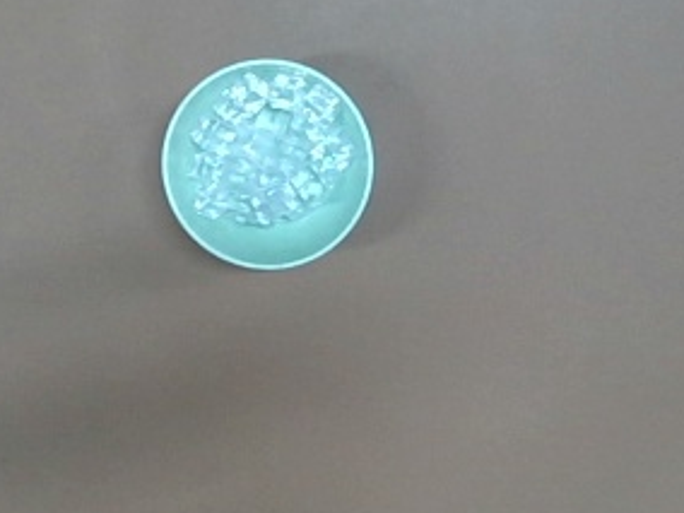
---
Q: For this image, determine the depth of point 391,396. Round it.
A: 0.68 metres
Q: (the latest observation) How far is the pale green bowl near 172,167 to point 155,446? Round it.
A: 0.22 metres
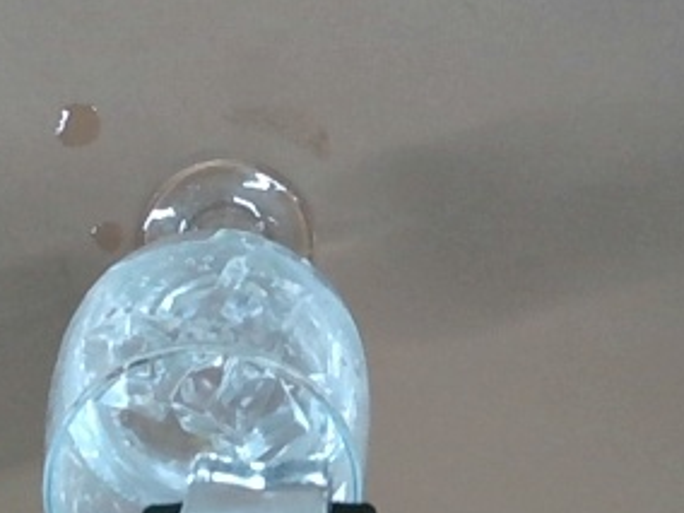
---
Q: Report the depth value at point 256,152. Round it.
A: 0.37 metres
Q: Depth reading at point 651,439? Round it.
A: 0.42 metres
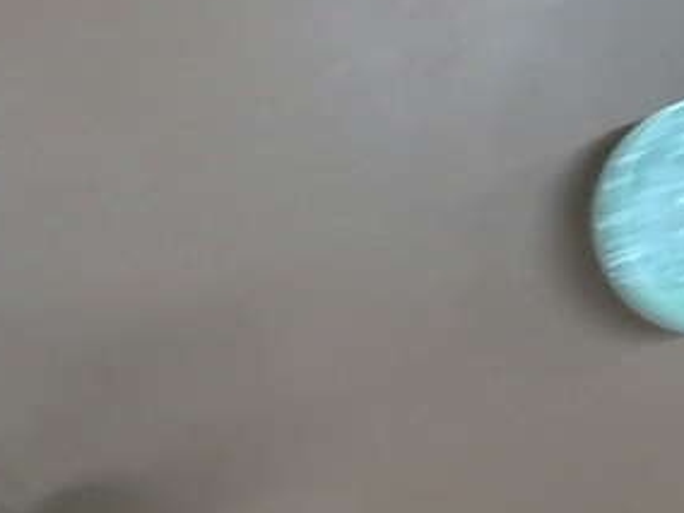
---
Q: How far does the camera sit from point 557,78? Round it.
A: 0.56 metres
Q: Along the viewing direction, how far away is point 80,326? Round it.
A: 0.55 metres
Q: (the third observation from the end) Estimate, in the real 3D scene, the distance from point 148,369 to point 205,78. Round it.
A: 0.21 metres
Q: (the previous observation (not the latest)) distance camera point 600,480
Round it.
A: 0.42 metres
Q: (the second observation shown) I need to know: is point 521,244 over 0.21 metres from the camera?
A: yes
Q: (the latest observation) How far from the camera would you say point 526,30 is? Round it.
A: 0.56 metres
